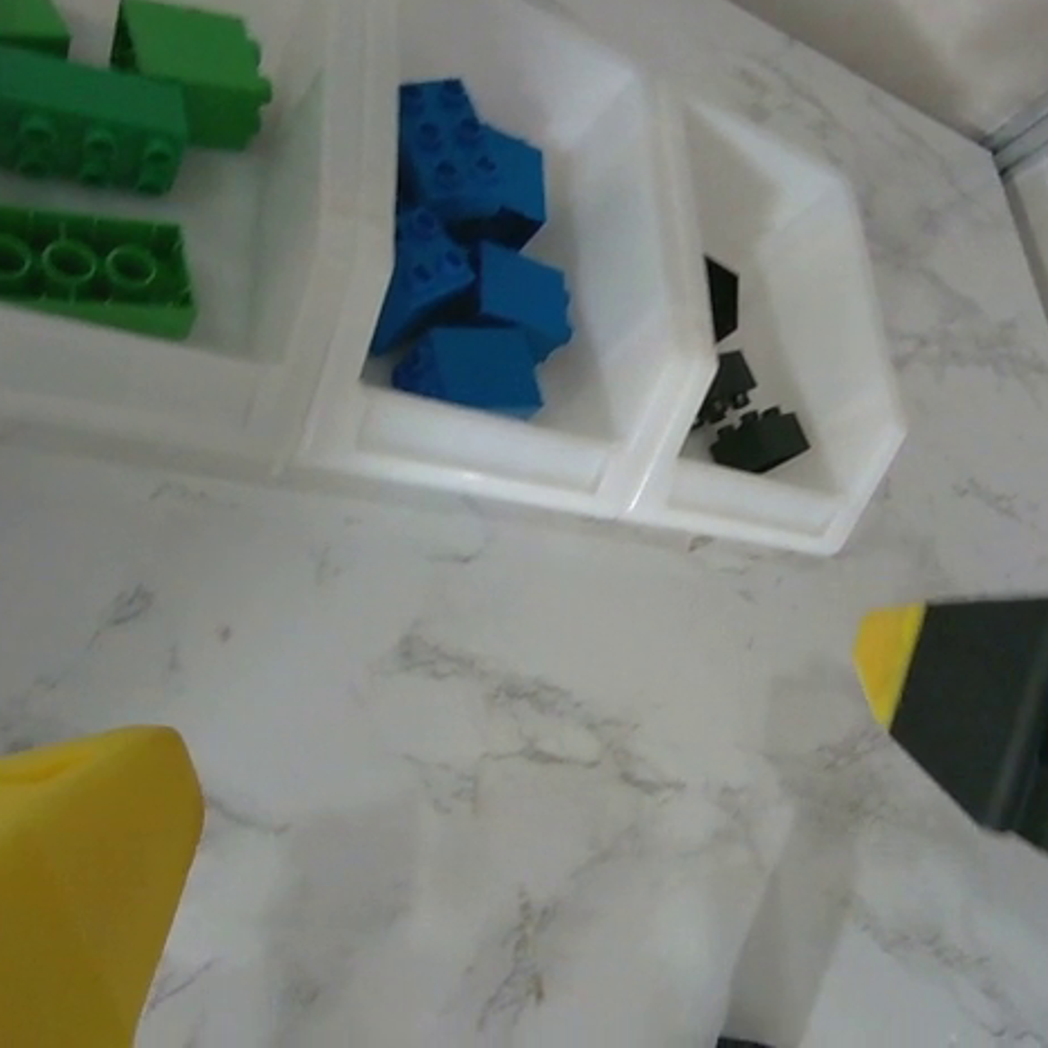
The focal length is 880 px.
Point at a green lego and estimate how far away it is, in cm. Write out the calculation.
Position in the image: (205, 52)
Edges: (111, 59), (271, 92)
Apparent span = sqrt((271 - 111)^2 + (92 - 59)^2) = 163 px
Actual span: about 5.2 cm
Distance = focal length * actual span / apparent span = 880 * 5.2 / 163 = 28.1 cm
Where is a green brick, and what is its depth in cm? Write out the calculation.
Position in the image: (39, 115)
Edges: (39, 175), (66, 61)
Apparent span = sqrt((66 - 39)^2 + (175 - 61)^2) = 117 px
Actual span: about 3.5 cm
Distance = focal length * actual span / apparent span = 880 * 3.5 / 117 = 26.3 cm
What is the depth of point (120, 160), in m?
0.276
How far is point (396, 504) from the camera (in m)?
0.312
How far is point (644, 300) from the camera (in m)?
0.326
